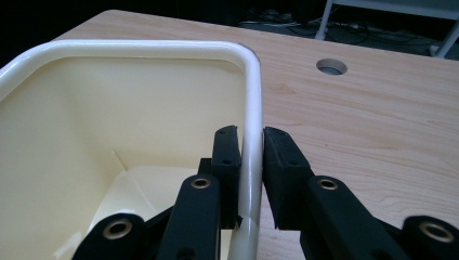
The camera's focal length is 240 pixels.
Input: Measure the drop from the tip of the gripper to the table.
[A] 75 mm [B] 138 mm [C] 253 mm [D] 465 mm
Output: B
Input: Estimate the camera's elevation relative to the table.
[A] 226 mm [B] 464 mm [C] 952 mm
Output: A
